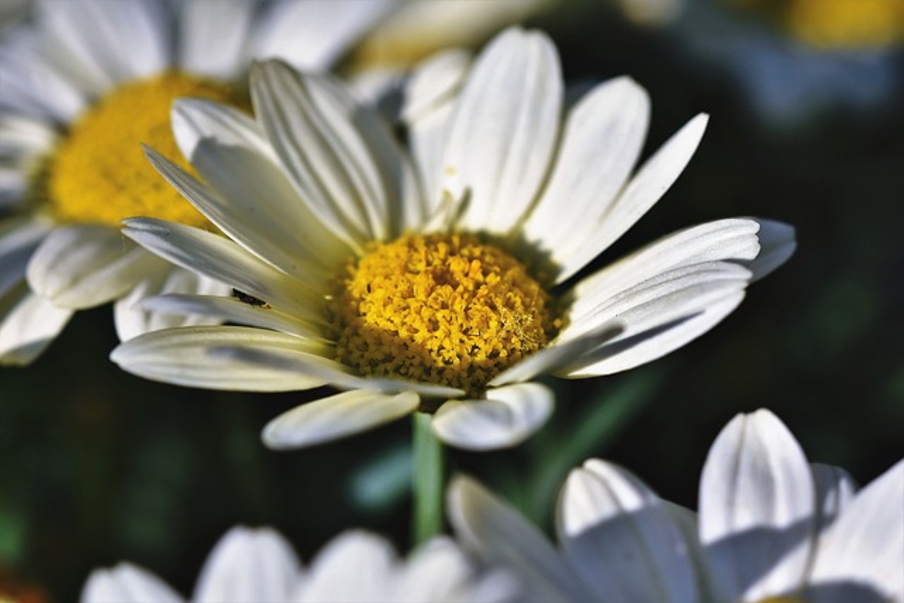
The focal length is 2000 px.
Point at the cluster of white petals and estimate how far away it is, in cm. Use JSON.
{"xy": [434, 187], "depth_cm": 13.9}
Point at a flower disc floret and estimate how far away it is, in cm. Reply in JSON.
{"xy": [439, 311], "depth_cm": 12.4}
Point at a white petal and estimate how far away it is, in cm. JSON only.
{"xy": [329, 372], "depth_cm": 11.3}
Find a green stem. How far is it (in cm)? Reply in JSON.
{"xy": [427, 480], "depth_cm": 12.2}
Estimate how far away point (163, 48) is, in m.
0.16
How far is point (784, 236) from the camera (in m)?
0.13
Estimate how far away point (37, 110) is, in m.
0.15
